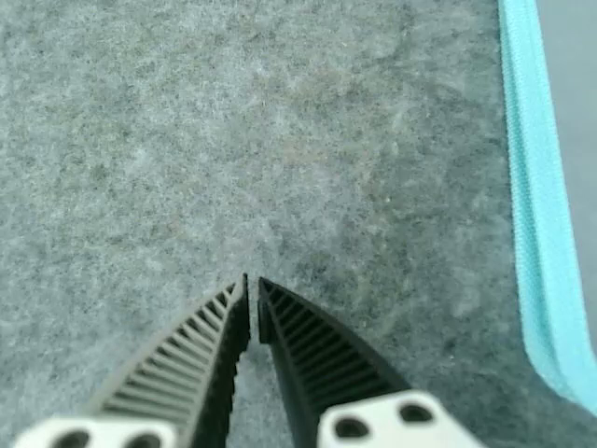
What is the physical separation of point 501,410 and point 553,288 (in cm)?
4.3

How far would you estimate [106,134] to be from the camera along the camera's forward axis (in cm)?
17.3

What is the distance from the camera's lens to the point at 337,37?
0.572 ft

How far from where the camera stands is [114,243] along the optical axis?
161 mm

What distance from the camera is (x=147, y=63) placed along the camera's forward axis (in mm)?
179

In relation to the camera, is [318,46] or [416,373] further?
[318,46]

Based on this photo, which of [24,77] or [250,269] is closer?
[250,269]

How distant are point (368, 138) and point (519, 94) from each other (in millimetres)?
58

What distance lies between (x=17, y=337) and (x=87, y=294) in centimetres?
3.0

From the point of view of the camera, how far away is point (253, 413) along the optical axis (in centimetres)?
14.1

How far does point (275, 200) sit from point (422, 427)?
0.338 ft

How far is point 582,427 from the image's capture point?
0.130 m

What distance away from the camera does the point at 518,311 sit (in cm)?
14.2

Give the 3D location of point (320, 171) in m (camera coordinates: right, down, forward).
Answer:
(0.009, -0.021, 0.160)

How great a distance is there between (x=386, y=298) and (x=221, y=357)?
7.0 cm

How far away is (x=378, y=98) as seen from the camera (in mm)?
166

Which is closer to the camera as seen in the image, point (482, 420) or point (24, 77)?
point (482, 420)

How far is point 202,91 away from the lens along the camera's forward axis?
0.568 feet

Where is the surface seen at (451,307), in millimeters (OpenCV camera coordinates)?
(53, 28, 144)

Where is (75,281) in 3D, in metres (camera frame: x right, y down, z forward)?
(-0.083, 0.021, 0.159)

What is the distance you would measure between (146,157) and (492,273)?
13.6 centimetres
